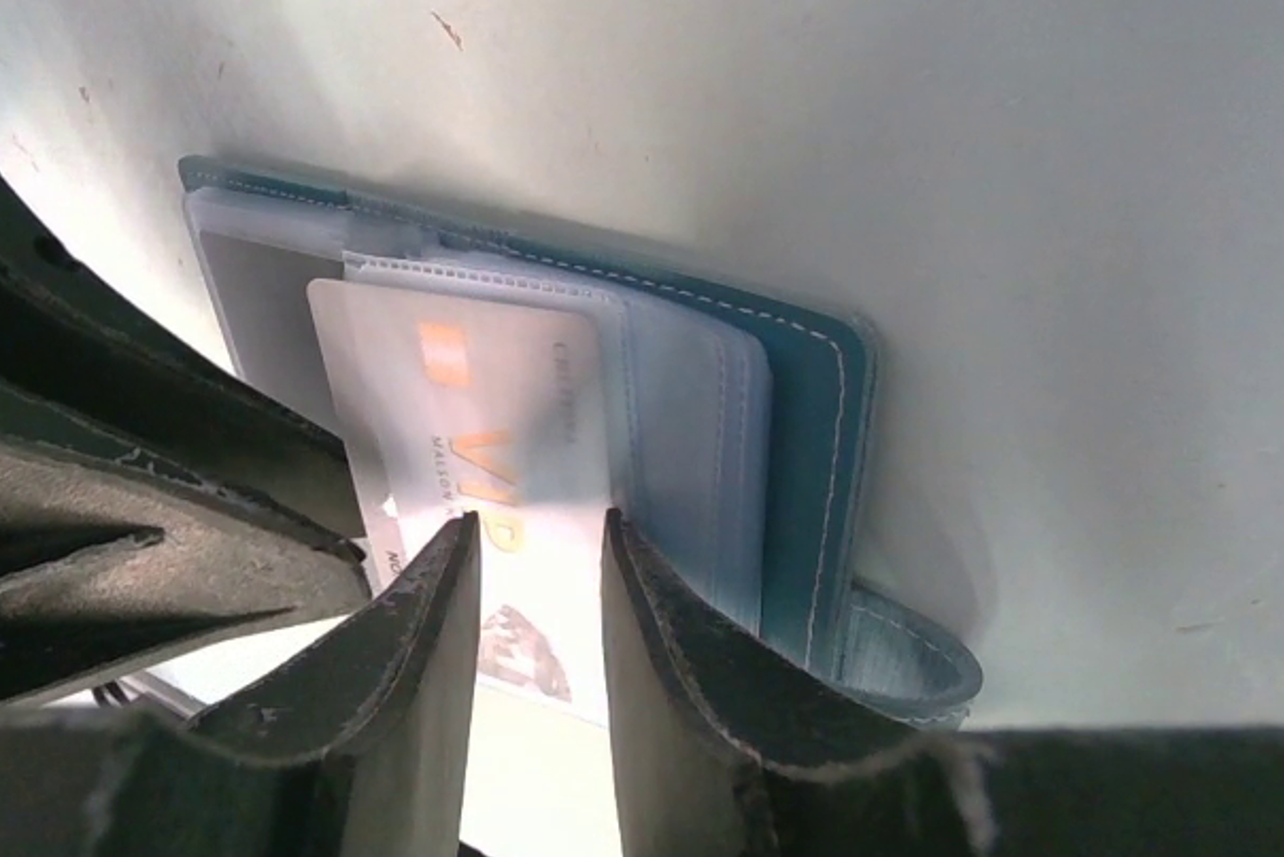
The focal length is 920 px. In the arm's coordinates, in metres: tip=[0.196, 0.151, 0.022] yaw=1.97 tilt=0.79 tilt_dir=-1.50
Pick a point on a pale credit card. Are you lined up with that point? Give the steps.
Pale credit card: pixel (492, 394)
Going straight down, the gripper lands at: (566, 519)
Offset right in the image ≈ -0.015 m
Offset up in the image ≈ 0.019 m
Image right, in the arm's axes = (cos(yaw), sin(yaw)) = (cos(1.97), sin(1.97)) = (-0.389, 0.921)
Image up, in the arm's axes = (-sin(yaw), cos(yaw)) = (-0.921, -0.389)
Move = offset right × image right + offset up × image up = -0.015 × (-0.389, 0.921) + 0.019 × (-0.921, -0.389) = (-0.012, -0.021) m
New position = tip + move = (0.196, 0.151) + (-0.012, -0.021) = (0.184, 0.130) m
Length of the move = √((-0.012)² + (-0.021)²) = 0.024 m
Lined up (within 0.02 m)? 0.024 ≥ 0.02, so no
